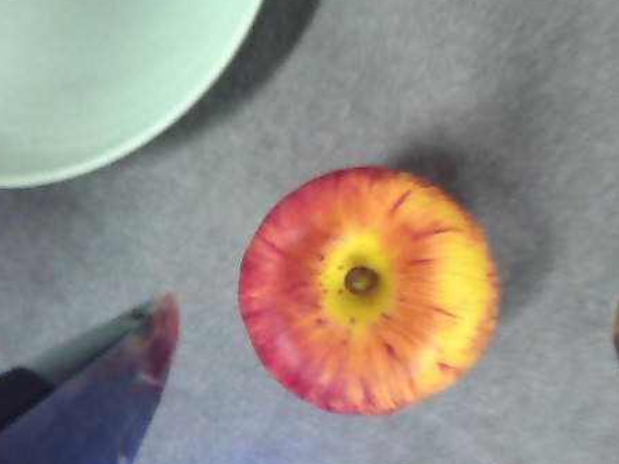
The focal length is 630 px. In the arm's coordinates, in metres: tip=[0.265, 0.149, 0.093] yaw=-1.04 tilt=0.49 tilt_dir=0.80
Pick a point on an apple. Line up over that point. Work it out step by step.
Apple: at (368, 291)
Going straight down, the gripper lands at: (410, 303)
Error right in the picture ≈ -0.012 m
Error up in the picture ≈ 0.002 m
Picture right, in the arm's axes = (cos(yaw), sin(yaw)) = (cos(-1.04), sin(-1.04)) = (0.506, -0.862)
Picture up, in the arm's axes = (-sin(yaw), cos(yaw)) = (0.862, 0.506)
Move = error right * picture right + error up * picture up = -0.012 * (0.506, -0.862) + 0.002 * (0.862, 0.506) = (-0.004, 0.011) m
Goal = tip + move = (0.265, 0.149) + (-0.004, 0.011) = (0.261, 0.160) m
Length of the move = sqrt((-0.004)^2 + 0.011^2) = 0.012 m
Already lined up (within 0.02 m)? 0.012 < 0.02, so yes
